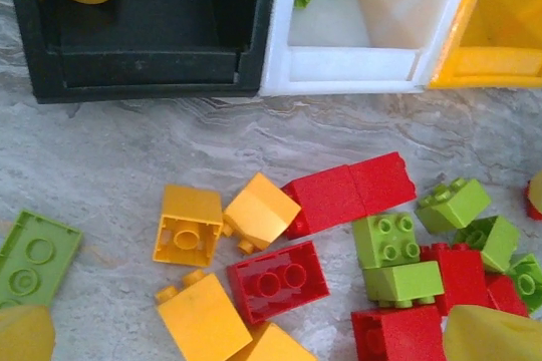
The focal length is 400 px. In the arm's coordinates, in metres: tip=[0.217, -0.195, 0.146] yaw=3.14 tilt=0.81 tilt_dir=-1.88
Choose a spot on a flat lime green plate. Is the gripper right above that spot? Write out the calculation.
Flat lime green plate: at (22, 265)
Where the gripper would land: (184, 318)
Gap right in the image ≈ -0.078 m
Gap up in the image ≈ 0.025 m
Image right, in the arm's axes = (cos(yaw), sin(yaw)) = (cos(3.14), sin(3.14)) = (-1.000, 0.002)
Image up, in the arm's axes = (-sin(yaw), cos(yaw)) = (-0.002, -1.000)
Move = gap right * image right + gap up * image up = -0.078 * (-1.000, 0.002) + 0.025 * (-0.002, -1.000) = (0.078, -0.025) m
New position = tip + move = (0.217, -0.195) + (0.078, -0.025) = (0.295, -0.220) m
Length of the move = sqrt(0.078^2 + (-0.025)^2) = 0.082 m
Lined up (within 0.02 m)? 0.082 >= 0.02, so no
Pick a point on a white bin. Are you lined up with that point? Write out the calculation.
White bin: at (348, 67)
Where the gripper would land: (184, 318)
Gap right in the image ≈ 0.093 m
Gap up in the image ≈ 0.145 m
Image right, in the arm's axes = (cos(yaw), sin(yaw)) = (cos(3.14), sin(3.14)) = (-1.000, 0.002)
Image up, in the arm's axes = (-sin(yaw), cos(yaw)) = (-0.002, -1.000)
Move = gap right * image right + gap up * image up = 0.093 * (-1.000, 0.002) + 0.145 * (-0.002, -1.000) = (-0.093, -0.145) m
New position = tip + move = (0.217, -0.195) + (-0.093, -0.145) = (0.124, -0.340) m
Length of the move = sqrt((-0.093)^2 + (-0.145)^2) = 0.172 m
Lined up (within 0.02 m)? 0.172 >= 0.02, so no
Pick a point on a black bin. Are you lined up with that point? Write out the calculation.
Black bin: at (148, 69)
Where the gripper would land: (184, 318)
Gap right in the image ≈ -0.026 m
Gap up in the image ≈ 0.123 m
Image right, in the arm's axes = (cos(yaw), sin(yaw)) = (cos(3.14), sin(3.14)) = (-1.000, 0.002)
Image up, in the arm's axes = (-sin(yaw), cos(yaw)) = (-0.002, -1.000)
Move = gap right * image right + gap up * image up = -0.026 * (-1.000, 0.002) + 0.123 * (-0.002, -1.000) = (0.026, -0.123) m
New position = tip + move = (0.217, -0.195) + (0.026, -0.123) = (0.243, -0.318) m
Length of the move = sqrt(0.026^2 + (-0.123)^2) = 0.126 m
Lined up (within 0.02 m)? 0.126 >= 0.02, so no
